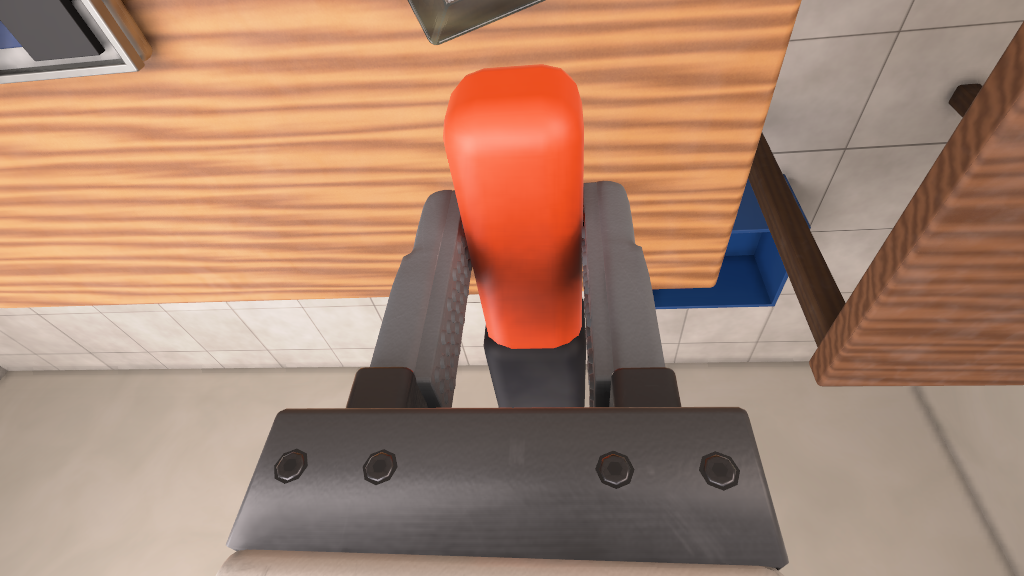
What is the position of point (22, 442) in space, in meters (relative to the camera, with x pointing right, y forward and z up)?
(-2.212, 2.244, -0.698)

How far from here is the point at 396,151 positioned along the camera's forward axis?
49.1 centimetres

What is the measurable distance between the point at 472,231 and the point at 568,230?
0.021 m

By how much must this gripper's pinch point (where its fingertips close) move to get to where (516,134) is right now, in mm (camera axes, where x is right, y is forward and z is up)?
(-3, -38, 8)

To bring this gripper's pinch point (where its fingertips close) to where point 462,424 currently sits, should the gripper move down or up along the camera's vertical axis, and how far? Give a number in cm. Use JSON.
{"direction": "down", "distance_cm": 3.9}

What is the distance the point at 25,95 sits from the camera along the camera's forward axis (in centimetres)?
46.6

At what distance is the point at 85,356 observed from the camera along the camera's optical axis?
2379mm

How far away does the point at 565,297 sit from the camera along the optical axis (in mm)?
125

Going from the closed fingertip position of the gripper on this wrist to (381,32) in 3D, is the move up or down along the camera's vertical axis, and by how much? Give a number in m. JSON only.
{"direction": "up", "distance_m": 0.188}

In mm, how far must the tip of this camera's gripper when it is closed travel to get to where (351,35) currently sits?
362

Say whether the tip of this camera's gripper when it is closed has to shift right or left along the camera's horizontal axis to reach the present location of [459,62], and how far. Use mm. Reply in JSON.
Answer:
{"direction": "left", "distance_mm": 48}

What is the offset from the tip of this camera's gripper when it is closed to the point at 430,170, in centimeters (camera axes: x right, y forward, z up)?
(-8.7, 37.7, 10.0)

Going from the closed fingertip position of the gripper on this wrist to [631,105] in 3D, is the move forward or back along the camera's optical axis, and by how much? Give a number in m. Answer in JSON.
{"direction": "forward", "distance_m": 0.312}

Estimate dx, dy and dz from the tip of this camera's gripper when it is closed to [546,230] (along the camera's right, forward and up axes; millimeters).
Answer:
(4, -22, -8)

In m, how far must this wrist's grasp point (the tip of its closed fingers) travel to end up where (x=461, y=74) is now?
0.344

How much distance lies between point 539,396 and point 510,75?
0.321 ft

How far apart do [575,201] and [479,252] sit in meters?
0.025

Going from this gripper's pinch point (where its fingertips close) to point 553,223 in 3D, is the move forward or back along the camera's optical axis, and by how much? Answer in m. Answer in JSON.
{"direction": "back", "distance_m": 0.024}

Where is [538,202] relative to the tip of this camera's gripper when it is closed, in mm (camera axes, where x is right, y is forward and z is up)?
(2, -28, -3)

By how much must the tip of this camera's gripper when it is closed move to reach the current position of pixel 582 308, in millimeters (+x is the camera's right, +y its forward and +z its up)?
(18, 22, -26)
